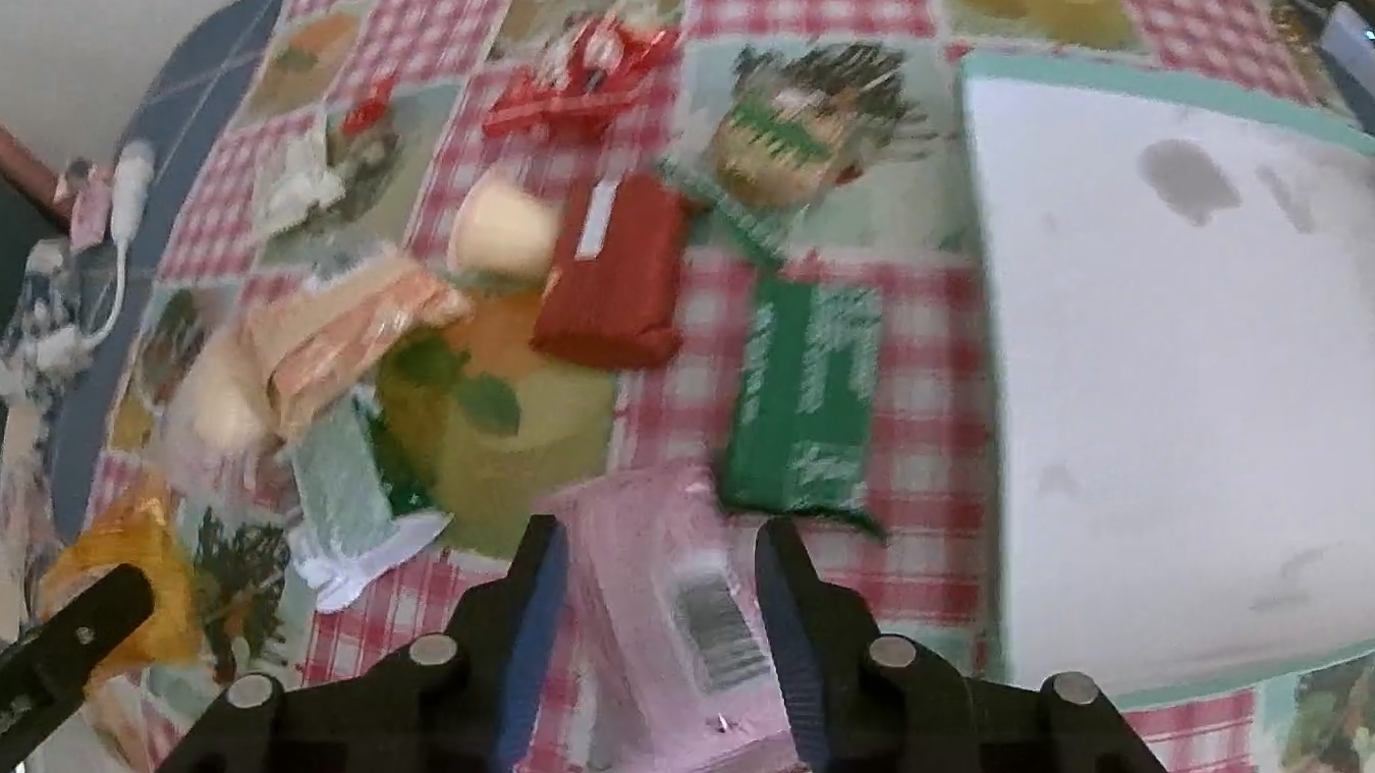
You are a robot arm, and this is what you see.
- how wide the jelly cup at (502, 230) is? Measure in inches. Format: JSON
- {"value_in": 1.5}
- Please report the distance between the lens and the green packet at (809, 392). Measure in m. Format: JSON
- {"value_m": 0.180}
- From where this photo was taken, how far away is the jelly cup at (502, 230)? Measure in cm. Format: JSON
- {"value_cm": 22.7}
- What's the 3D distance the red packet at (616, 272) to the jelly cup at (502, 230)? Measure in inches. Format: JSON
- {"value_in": 2.0}
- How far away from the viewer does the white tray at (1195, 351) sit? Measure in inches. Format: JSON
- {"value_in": 6.6}
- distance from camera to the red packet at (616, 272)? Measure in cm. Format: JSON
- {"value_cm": 21.1}
